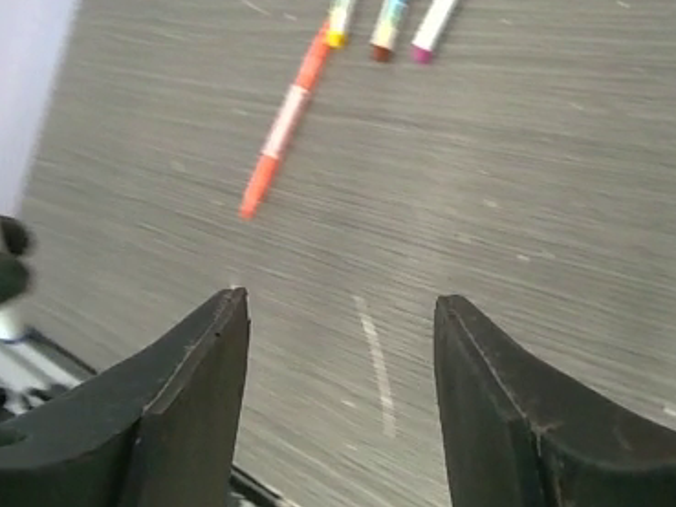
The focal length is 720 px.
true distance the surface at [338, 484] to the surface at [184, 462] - 12.6 inches
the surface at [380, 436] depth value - 15.3 inches
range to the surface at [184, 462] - 3.8 inches
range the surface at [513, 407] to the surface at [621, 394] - 9.9 inches
